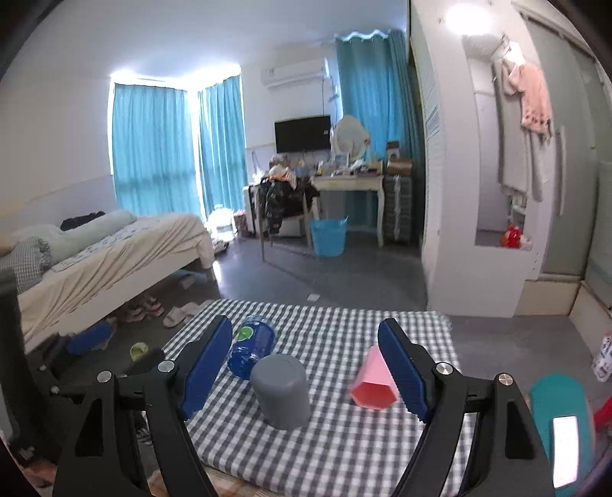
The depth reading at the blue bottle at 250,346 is 0.347 meters.
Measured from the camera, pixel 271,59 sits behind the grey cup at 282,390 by 2.071 meters.
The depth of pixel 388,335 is 0.095 meters.
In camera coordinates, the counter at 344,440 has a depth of 0.238 meters.
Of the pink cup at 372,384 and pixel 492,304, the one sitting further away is pixel 492,304.
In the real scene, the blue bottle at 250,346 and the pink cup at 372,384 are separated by 0.193 meters, point to point.
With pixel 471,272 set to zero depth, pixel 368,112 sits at 1.193 meters.
